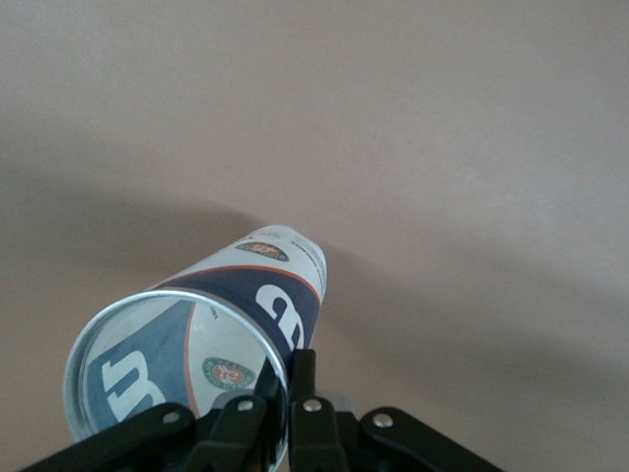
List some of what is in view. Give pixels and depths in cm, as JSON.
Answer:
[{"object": "can", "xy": [236, 313], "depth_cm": 14.2}]

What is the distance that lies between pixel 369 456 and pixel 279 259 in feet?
0.37

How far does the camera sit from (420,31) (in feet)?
1.26

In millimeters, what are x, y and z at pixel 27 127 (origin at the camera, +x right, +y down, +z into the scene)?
(-257, -98, 376)

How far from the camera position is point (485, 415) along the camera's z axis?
1.535ft

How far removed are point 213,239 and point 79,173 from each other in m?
0.14

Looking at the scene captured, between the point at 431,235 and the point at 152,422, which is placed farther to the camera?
the point at 431,235

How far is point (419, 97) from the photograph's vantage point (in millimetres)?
397

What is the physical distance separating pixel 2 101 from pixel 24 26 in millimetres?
67

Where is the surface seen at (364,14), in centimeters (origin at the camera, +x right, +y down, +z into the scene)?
(4.5, -20.1, 37.9)

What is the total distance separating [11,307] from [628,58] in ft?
2.11

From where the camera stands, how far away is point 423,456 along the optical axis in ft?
0.33

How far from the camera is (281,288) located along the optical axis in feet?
0.57

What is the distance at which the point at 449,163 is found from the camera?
0.41 m

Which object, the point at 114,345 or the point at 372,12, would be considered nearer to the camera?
the point at 114,345

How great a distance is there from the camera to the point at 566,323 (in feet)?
1.49

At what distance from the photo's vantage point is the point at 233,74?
1.250ft

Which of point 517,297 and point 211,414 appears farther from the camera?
point 517,297
